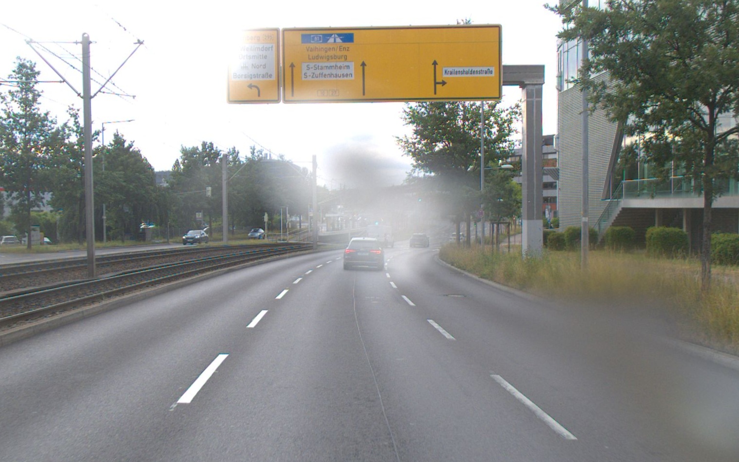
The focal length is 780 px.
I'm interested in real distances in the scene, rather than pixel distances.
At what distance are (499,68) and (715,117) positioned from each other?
14972 millimetres

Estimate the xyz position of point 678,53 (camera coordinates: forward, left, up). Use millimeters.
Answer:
(14234, -5535, 3031)

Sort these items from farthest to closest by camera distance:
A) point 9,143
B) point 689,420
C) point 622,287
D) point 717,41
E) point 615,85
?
point 9,143 → point 622,287 → point 615,85 → point 717,41 → point 689,420

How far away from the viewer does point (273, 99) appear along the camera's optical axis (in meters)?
28.6

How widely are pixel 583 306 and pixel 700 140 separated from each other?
13.2ft

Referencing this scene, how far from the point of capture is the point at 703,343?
11.1 metres

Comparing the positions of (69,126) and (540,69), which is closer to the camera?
(540,69)

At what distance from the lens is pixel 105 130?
6840 centimetres

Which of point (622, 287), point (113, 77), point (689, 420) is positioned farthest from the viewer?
point (113, 77)

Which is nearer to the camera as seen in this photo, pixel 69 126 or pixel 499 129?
pixel 499 129

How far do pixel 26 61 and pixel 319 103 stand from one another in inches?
1473

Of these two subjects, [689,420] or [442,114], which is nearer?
[689,420]

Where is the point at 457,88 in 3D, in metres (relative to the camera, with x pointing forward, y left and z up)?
(28.62, -3.19, 4.95)

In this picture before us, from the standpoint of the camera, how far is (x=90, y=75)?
25.6 m

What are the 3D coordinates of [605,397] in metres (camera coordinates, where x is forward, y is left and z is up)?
(7.99, -2.39, -1.61)

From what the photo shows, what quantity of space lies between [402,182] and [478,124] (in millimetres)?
5779

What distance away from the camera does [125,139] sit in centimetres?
7765

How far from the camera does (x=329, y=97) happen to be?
28.6 metres

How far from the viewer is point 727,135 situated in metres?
14.1

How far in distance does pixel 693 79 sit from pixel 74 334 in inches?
407

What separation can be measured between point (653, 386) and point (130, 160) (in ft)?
242

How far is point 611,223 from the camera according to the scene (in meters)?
43.3

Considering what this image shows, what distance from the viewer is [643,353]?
36.2 feet
